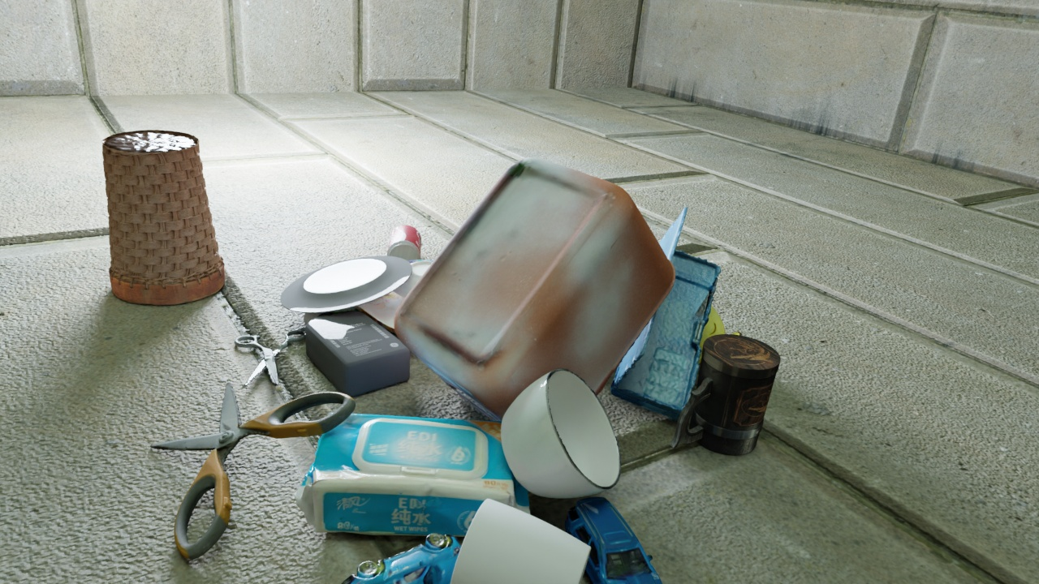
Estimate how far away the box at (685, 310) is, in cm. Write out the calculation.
Edge pixels: (687, 208), (622, 399)
Real size ≈ 23.8 cm
Size in the image = √((687 - 622)² + (399 - 208)²) = 202 px
Focal length ≈ 740 px
Depth = focal length · real size / size in the image = 740 · 23.8 / 202 = 87.2 cm
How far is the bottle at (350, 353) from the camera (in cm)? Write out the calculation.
Edge pixels: (306, 353), (410, 353)
Real size ≈ 12.8 cm
Size in the image = 410 - 306 = 104 px
Depth = focal length · real size / size in the image = 740 · 12.8 / 104 = 91.1 cm
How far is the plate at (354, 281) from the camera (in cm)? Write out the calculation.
Edge pixels: (281, 301), (412, 268)
Real size ≈ 18.1 cm
Size in the image = √((412 - 281)² + (301 - 268)²) = 135 px
Depth = focal length · real size / size in the image = 740 · 18.1 / 135 = 99.2 cm
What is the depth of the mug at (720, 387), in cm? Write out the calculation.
Edge pixels: (745, 336), (712, 451)
Real size ≈ 12.9 cm
Size in the image = √((745 - 712)² + (451 - 336)²) = 120 px
Depth = focal length · real size / size in the image = 740 · 12.9 / 120 = 79.5 cm
